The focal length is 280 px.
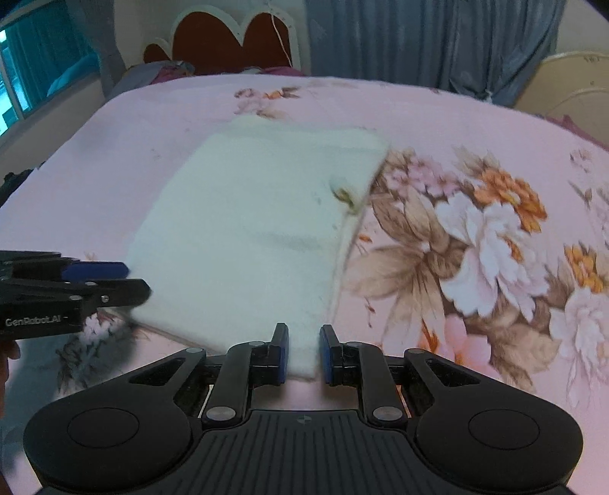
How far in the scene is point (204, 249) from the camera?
0.635 ft

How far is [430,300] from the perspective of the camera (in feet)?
0.591

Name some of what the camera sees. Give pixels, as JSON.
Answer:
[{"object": "window", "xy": [27, 88]}]

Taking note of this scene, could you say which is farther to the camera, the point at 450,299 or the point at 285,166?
the point at 285,166

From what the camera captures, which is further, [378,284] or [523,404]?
[378,284]

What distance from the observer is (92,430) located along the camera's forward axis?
4.1 centimetres

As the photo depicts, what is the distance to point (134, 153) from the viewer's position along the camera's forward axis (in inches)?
14.48

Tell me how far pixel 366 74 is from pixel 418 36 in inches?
14.82

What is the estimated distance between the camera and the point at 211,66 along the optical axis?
1.491 m

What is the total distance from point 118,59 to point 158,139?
6.673 feet

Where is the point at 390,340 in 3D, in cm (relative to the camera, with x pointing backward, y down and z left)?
(-16.6, 4.8, -5.3)

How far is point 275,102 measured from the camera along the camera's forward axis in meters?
0.399

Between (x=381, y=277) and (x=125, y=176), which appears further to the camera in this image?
(x=125, y=176)

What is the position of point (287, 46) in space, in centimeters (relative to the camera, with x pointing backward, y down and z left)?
(-128.8, -125.9, 10.5)

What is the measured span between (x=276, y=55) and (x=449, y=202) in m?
1.646

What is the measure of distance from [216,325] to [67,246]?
268 millimetres

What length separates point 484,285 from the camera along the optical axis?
180mm

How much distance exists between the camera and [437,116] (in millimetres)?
348
